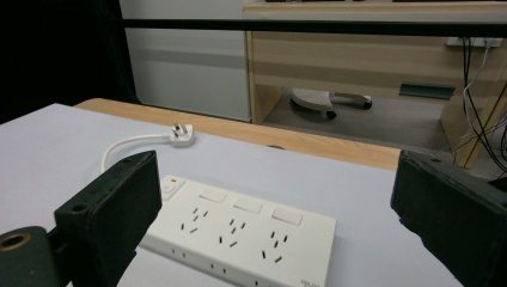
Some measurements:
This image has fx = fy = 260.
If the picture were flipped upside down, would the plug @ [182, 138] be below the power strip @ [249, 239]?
yes
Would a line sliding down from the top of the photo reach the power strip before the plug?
no
